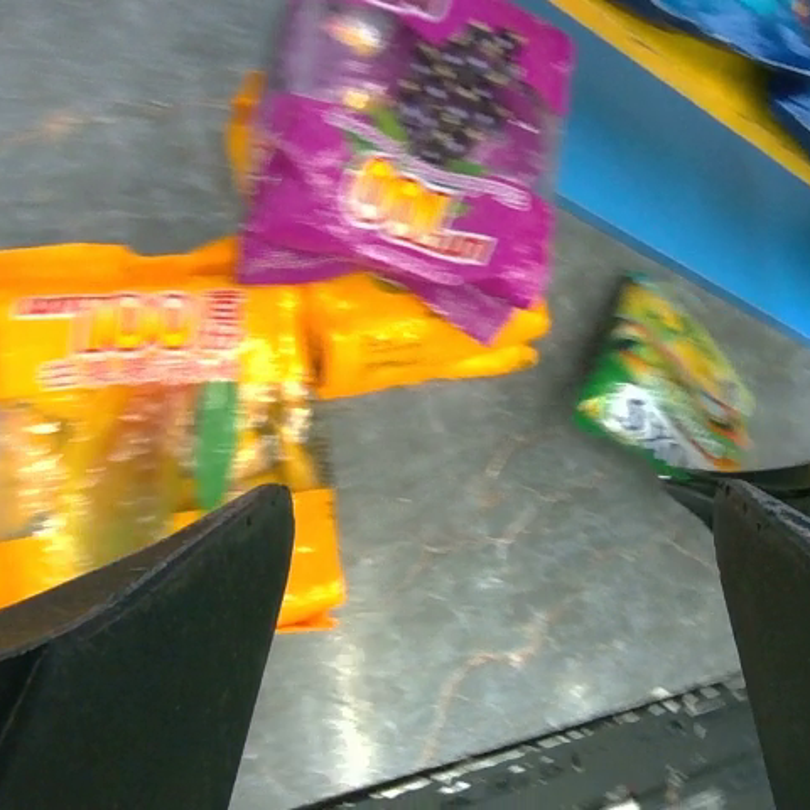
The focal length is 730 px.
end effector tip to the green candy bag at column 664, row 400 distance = 0.297 meters
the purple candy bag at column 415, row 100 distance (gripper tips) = 0.219 meters
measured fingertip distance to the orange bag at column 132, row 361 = 0.194 meters
